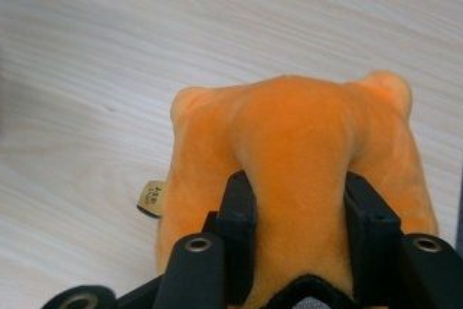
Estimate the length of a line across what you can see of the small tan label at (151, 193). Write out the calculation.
Physical span ≈ 2.1 cm
Endpoints: (149, 213), (153, 180)
Span in the image = sqrt((153 - 149)^2 + (213 - 180)^2) = 33 px
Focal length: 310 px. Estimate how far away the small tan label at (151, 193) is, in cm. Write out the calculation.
Distance from the camera = focal length * physical span / span in the image = 310 * 2.1 / 33 = 19.7 cm
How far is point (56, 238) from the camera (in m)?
0.18
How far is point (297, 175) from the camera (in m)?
0.09
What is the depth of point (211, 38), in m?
0.26
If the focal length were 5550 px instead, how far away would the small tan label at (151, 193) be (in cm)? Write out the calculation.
Distance from the camera = focal length * physical span / span in the image = 5550 * 2.1 / 33 = 353.2 cm
